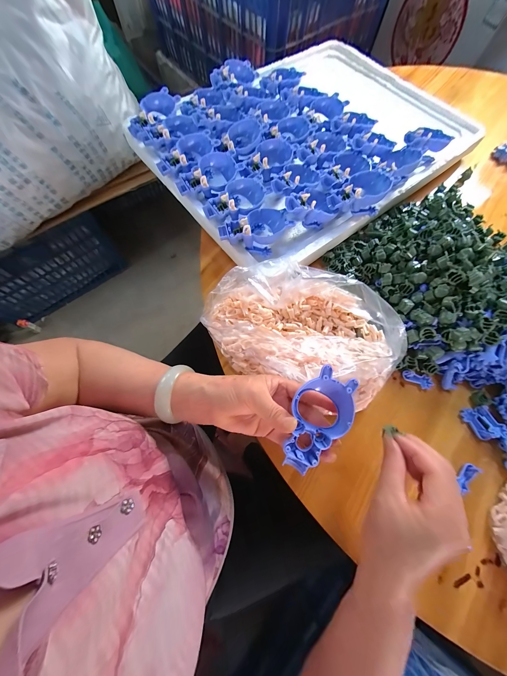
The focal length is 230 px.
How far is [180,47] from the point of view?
3.578 ft

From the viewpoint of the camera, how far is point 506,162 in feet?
1.613

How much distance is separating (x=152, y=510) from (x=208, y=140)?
20.09 inches

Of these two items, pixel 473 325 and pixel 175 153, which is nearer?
pixel 473 325

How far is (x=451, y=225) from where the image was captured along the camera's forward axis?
0.332 m

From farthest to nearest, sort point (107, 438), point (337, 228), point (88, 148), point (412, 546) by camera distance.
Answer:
point (88, 148), point (337, 228), point (107, 438), point (412, 546)

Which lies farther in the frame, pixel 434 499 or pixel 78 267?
pixel 78 267

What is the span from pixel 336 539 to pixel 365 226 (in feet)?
1.449

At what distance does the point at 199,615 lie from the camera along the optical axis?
19.4 cm

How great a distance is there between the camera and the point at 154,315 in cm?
112.0

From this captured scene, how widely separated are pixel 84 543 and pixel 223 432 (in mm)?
740

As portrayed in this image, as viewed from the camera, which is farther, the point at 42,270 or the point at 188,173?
the point at 42,270

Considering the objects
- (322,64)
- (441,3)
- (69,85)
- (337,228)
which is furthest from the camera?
(441,3)

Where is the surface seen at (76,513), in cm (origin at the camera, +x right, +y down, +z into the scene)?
(-13.0, 12.9, 16.9)

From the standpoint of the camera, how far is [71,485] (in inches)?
6.56

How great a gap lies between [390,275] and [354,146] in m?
0.232

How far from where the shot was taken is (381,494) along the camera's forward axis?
8.07 inches

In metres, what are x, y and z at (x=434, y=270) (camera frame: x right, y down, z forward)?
(0.249, -0.093, 0.317)

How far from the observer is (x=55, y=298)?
1.146 meters

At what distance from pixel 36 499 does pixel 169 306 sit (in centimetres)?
104.9

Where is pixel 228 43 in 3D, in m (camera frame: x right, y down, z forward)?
(-0.095, -1.140, 0.893)

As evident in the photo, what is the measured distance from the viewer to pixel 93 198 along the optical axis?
2.801 feet

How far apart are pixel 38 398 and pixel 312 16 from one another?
4.225 feet
